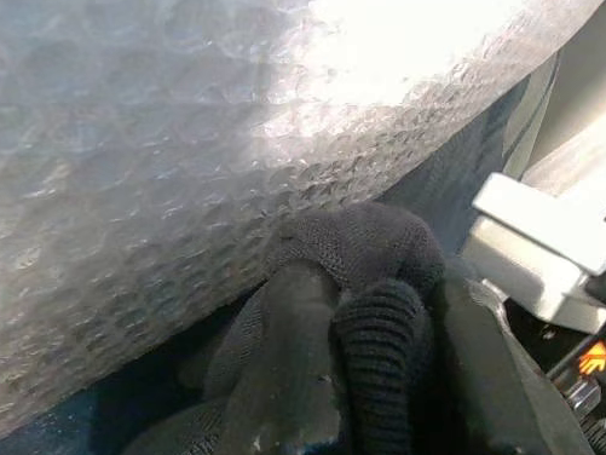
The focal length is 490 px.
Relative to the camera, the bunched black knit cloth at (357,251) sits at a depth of 8.7 centimeters.
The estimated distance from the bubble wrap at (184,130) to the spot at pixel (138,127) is 0.8 centimeters.
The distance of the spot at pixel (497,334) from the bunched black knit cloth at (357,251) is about 2.9 centimeters.
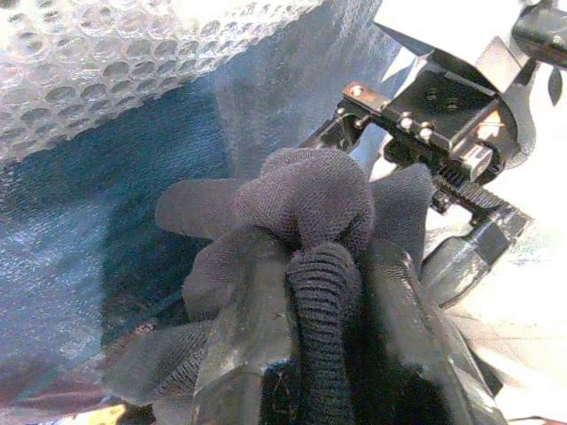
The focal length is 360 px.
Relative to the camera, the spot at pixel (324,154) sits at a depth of 8.9 centimeters.
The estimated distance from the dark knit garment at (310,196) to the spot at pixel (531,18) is 9.2 centimeters.
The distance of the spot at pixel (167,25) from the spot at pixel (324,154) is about 7.0 centimeters.
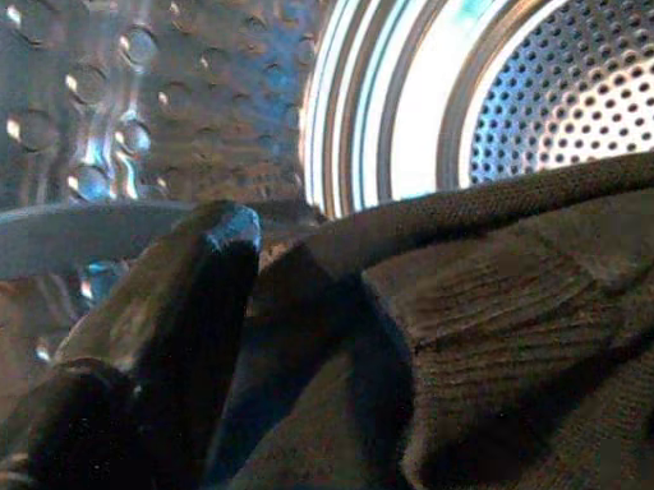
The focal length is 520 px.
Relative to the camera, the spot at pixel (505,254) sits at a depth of 7.7 centimeters.
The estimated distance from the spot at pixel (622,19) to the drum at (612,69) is 4.0 centimeters.
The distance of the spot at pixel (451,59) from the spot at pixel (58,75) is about 33.2 centimeters.
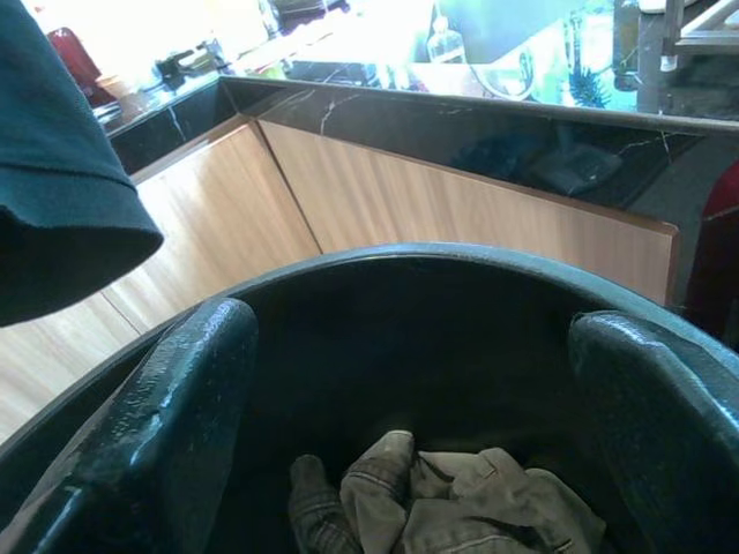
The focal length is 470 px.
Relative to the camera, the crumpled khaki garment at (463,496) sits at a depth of 26.5 centimeters.
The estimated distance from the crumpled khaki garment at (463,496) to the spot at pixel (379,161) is 62.0 centimeters.
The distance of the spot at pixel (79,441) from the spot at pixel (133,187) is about 18.6 centimeters.
